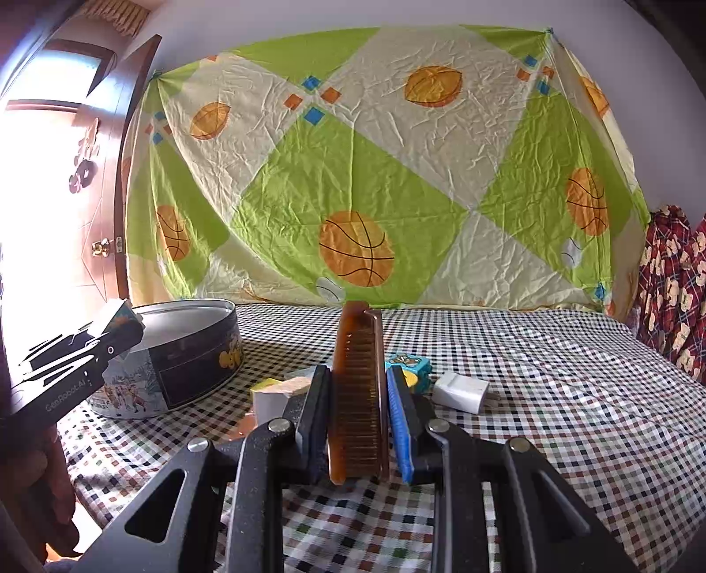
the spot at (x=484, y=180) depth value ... 46.5 cm
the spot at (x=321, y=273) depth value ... 58.1 cm
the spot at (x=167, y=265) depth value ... 63.1 cm
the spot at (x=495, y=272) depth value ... 50.6 cm
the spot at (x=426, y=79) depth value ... 42.9 cm
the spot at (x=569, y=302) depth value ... 46.8 cm
